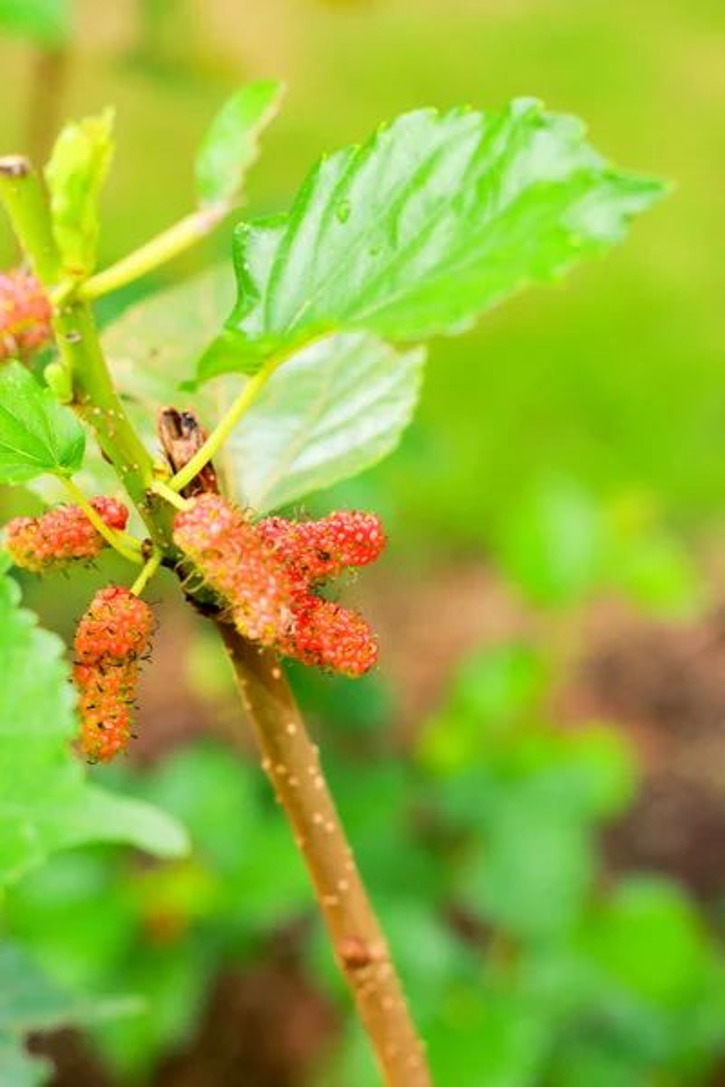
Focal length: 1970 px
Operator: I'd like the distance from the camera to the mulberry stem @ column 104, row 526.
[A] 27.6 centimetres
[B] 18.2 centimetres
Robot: A
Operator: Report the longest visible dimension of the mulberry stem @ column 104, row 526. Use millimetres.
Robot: 17 millimetres
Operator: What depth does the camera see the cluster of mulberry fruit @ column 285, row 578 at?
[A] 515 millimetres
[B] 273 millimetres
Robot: B
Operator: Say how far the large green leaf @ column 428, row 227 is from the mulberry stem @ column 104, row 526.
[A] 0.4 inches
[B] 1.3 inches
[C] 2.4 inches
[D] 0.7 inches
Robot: C
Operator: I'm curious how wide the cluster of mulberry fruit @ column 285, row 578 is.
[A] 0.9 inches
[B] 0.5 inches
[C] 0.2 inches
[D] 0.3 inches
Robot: A
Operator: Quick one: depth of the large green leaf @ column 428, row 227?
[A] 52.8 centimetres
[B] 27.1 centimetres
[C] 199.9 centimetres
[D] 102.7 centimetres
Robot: B
